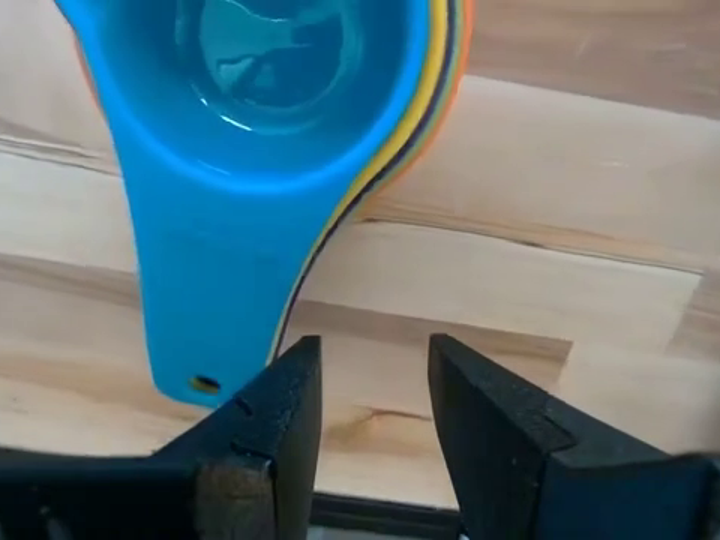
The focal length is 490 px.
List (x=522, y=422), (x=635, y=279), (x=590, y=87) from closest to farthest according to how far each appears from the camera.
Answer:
(x=522, y=422) → (x=590, y=87) → (x=635, y=279)

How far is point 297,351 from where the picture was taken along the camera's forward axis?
0.092 m

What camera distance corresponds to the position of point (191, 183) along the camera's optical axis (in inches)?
3.86

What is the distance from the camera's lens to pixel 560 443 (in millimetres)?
63

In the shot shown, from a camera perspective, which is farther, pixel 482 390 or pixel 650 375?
pixel 650 375

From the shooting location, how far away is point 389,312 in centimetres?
19.1

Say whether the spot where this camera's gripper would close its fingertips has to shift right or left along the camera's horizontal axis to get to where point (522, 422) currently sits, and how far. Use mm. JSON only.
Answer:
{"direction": "right", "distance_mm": 18}

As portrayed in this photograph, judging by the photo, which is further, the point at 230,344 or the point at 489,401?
the point at 230,344

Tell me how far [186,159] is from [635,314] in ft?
0.579

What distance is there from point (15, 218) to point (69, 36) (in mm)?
68

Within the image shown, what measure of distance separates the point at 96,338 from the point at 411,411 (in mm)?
134

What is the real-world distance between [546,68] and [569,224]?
0.055 meters

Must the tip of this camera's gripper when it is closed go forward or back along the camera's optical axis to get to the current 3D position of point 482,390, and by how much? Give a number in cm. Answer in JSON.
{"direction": "back", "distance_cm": 3.1}

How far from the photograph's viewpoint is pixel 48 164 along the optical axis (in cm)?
16.4

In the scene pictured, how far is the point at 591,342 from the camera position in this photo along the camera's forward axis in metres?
0.199

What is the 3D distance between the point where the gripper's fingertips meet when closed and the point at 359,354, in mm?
89

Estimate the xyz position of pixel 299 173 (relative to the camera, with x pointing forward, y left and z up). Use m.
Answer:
(0.102, 0.013, 0.020)

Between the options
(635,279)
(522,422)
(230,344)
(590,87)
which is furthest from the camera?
(635,279)

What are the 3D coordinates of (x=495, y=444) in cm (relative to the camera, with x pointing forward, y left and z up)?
(7.3, -2.0, -2.6)

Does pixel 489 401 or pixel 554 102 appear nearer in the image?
pixel 489 401

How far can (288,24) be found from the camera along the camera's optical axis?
133 mm

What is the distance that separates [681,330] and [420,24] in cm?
17.1

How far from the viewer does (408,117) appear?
0.330ft

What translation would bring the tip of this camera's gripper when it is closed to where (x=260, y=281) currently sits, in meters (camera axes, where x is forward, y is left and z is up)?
(0.001, 0.027, 0.016)

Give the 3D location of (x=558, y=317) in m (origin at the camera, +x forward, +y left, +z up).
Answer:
(0.194, -0.077, -0.018)

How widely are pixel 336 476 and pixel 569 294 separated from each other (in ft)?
0.419

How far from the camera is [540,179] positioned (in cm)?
17.3
